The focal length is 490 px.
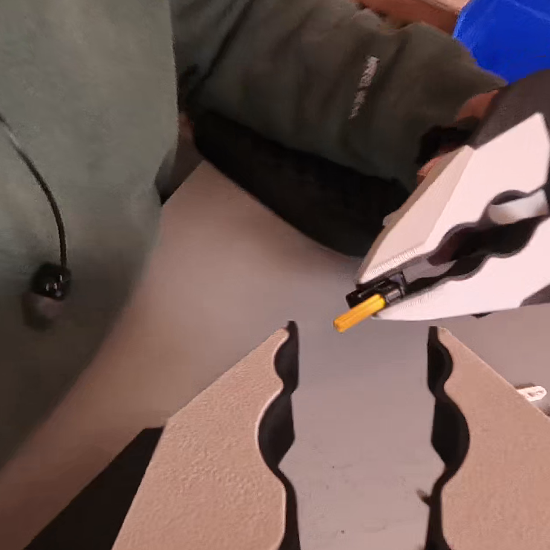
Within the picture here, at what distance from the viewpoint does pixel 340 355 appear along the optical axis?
0.890ft

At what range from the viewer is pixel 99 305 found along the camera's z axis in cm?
24.8

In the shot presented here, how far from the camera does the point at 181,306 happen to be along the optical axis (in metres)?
0.281

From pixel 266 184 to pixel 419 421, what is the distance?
19.5cm

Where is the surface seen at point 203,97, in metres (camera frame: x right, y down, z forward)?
(-0.041, -0.114, 0.379)

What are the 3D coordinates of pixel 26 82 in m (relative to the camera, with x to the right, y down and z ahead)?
(-0.082, -0.063, 0.209)

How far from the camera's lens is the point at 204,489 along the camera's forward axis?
0.079 meters

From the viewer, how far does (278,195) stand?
353 mm

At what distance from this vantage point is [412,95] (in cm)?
30.2

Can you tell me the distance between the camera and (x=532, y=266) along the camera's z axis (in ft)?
0.606

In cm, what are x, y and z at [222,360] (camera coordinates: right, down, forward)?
(-2.5, 4.6, 25.7)

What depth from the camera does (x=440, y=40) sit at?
0.314m

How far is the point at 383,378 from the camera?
26.2 cm
